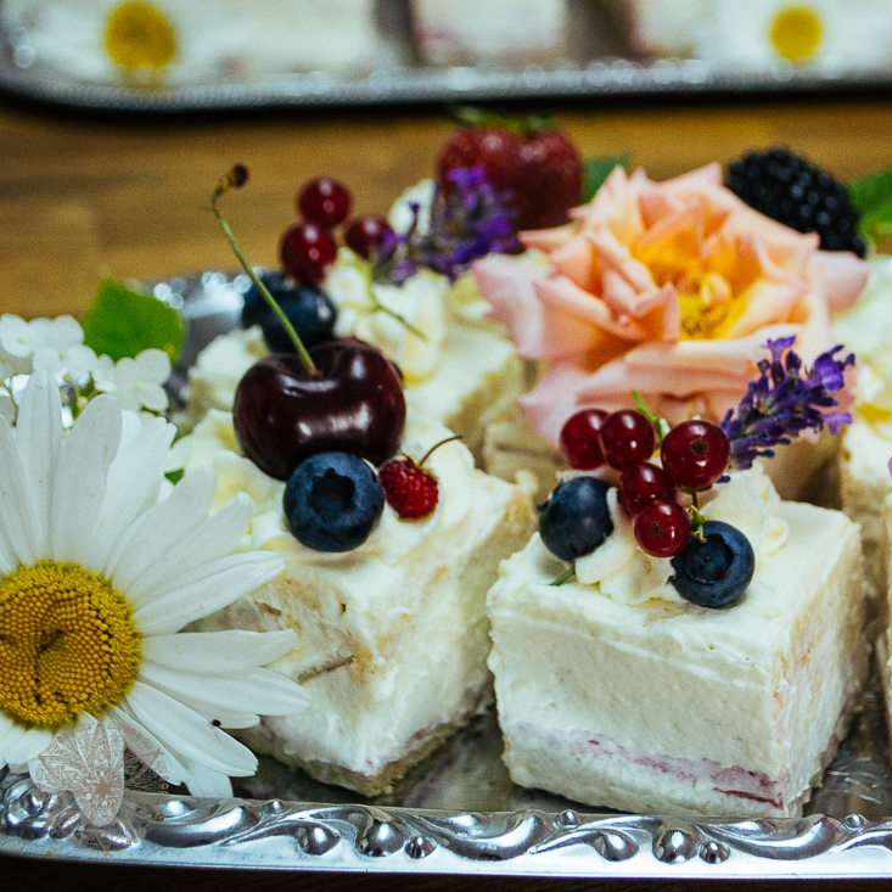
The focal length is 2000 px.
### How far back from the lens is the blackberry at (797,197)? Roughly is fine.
around 0.34 metres

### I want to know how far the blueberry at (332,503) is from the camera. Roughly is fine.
around 0.27 metres

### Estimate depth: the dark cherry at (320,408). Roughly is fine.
around 0.27 metres

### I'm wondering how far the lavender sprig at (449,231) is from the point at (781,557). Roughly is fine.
around 0.09 metres

